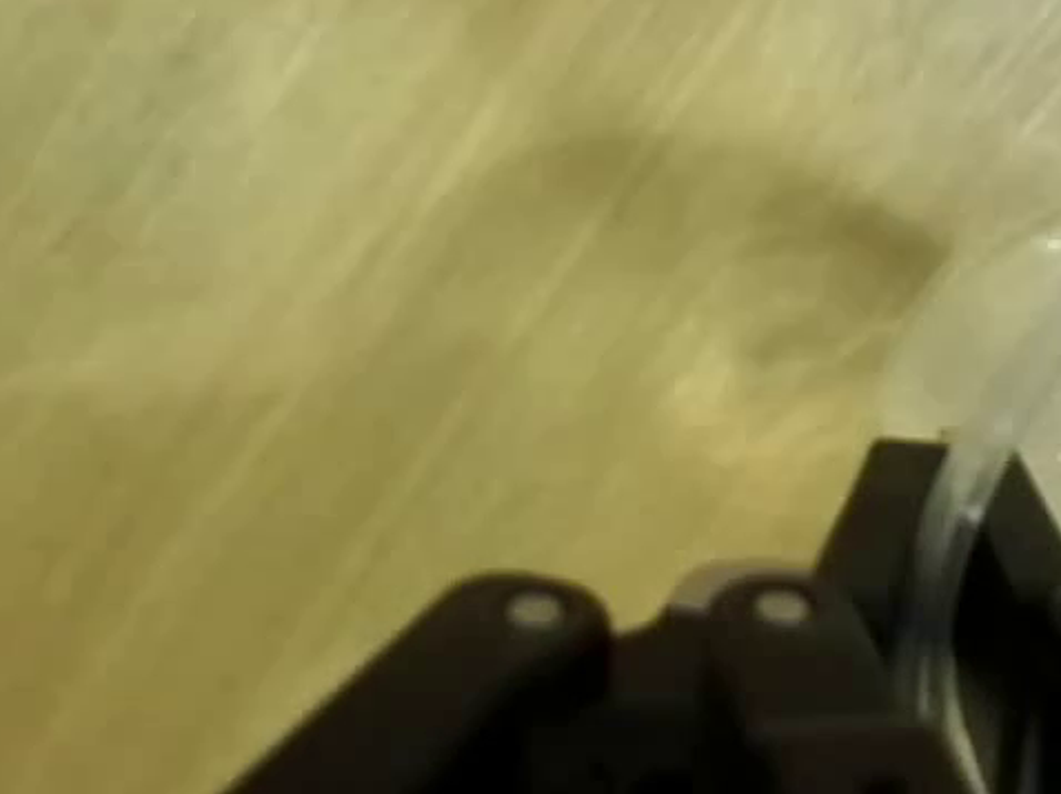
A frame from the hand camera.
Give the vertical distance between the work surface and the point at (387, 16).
Roughly 0.0 in
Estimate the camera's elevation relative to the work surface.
Roughly 10.3 in
